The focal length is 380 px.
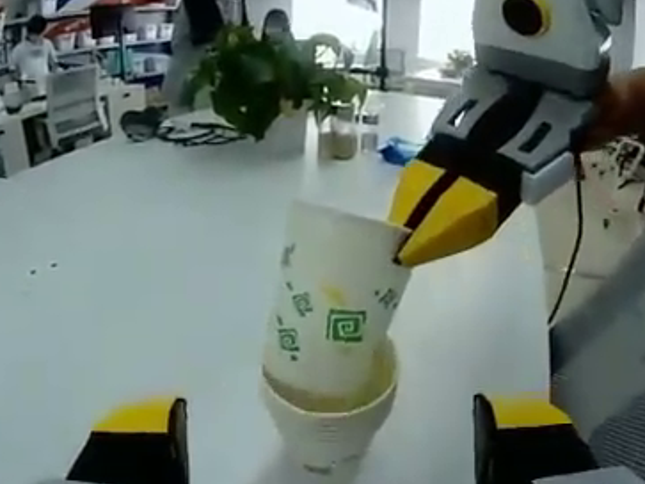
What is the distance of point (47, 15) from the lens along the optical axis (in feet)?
11.083

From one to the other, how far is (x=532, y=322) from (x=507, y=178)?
0.285 meters

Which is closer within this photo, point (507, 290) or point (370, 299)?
point (370, 299)

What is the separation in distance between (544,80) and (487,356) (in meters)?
0.258

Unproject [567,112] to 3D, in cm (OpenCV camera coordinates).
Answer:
(12.5, -6.5, 15.5)

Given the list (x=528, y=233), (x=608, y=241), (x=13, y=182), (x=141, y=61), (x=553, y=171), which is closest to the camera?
(x=553, y=171)

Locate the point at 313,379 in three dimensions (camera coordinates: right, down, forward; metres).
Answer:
(-0.004, 0.067, 0.175)

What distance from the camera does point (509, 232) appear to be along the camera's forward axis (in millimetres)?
548

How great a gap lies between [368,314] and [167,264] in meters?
0.360

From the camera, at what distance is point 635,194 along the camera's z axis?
9.547 ft

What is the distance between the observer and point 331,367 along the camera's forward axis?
172mm

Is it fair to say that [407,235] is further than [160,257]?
No

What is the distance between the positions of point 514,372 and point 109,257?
1.658 ft

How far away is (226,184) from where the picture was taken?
0.695 m

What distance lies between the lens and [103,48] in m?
3.870

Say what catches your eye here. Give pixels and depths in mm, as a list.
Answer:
- white table [16, 314]: 339 mm
- cups [329, 331]: 166 mm
- potted plant [256, 82]: 691 mm

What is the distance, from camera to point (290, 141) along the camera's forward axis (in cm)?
85.7

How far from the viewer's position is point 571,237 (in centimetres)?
217.4
